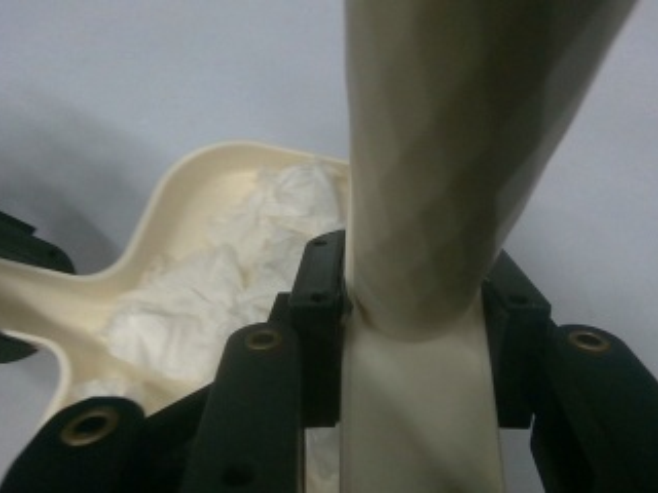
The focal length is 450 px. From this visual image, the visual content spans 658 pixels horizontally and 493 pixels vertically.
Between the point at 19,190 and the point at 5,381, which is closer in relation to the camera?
the point at 5,381

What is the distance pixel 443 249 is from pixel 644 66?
0.234 m

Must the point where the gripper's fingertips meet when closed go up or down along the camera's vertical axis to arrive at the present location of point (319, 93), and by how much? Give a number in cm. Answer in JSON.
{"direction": "up", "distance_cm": 8.9}

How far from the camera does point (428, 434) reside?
0.069m

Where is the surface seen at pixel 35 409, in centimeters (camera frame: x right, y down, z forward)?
(-11.5, 6.4, 18.1)

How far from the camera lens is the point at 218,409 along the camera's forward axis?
5.9 centimetres

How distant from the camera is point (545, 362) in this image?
0.068 meters

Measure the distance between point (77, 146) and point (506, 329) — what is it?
0.813 feet

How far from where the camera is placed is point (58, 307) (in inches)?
6.82

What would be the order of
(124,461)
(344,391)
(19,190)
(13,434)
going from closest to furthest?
(124,461), (344,391), (13,434), (19,190)

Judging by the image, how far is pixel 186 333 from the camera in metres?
0.164

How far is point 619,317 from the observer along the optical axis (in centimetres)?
16.2

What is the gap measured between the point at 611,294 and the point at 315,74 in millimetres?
182

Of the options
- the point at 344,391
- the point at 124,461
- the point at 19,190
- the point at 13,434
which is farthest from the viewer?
the point at 19,190

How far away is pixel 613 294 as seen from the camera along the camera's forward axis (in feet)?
0.546

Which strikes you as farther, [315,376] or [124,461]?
[315,376]

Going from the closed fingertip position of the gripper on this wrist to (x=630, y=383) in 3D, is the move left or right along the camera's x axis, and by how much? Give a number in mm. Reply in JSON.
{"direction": "right", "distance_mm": 26}

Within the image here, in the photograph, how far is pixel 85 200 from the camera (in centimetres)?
22.8

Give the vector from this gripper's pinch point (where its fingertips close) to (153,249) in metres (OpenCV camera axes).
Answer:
(-0.084, -0.005, 0.068)

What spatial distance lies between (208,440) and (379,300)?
0.113ft

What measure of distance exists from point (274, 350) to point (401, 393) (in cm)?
2.2

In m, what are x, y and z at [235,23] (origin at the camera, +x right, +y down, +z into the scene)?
(-0.057, -0.138, 0.279)

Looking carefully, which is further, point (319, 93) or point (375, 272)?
point (319, 93)

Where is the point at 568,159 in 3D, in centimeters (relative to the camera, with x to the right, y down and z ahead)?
(11.0, -4.0, 19.8)

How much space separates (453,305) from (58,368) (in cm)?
17.8

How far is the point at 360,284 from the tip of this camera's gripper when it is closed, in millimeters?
35

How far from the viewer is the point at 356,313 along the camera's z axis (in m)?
0.084
